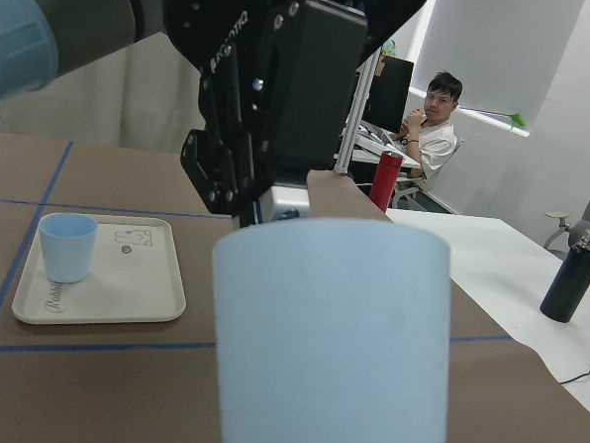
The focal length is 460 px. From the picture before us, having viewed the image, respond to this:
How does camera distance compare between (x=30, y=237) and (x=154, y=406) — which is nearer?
(x=154, y=406)

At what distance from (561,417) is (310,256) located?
2.245 ft

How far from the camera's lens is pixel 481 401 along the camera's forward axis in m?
0.63

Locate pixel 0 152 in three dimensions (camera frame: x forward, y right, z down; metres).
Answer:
(1.047, -0.678, -0.160)

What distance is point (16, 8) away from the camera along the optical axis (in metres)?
0.26

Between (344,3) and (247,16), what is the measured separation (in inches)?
1.68

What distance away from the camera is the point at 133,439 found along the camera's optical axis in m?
0.47

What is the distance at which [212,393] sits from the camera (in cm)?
54.5

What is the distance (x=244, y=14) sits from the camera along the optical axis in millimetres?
200

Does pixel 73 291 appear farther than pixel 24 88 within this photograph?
Yes

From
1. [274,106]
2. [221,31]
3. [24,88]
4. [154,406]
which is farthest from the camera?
[154,406]

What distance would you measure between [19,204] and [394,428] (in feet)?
2.98

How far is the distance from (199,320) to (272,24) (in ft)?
1.80

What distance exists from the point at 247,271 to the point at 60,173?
3.349 feet

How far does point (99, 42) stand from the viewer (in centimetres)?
30.3

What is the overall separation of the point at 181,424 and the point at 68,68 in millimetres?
375

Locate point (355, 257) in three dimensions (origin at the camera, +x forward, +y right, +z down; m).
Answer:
(0.128, 0.017, 0.010)

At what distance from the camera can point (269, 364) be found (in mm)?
129

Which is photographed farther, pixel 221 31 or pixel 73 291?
pixel 73 291

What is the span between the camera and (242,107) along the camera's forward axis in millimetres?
197

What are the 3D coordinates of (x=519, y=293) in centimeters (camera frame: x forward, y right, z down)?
(119.8, 58.5, 18.9)

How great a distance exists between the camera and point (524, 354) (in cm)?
76.1

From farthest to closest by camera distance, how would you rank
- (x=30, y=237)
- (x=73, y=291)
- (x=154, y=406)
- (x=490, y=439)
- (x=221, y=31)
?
(x=30, y=237)
(x=73, y=291)
(x=490, y=439)
(x=154, y=406)
(x=221, y=31)
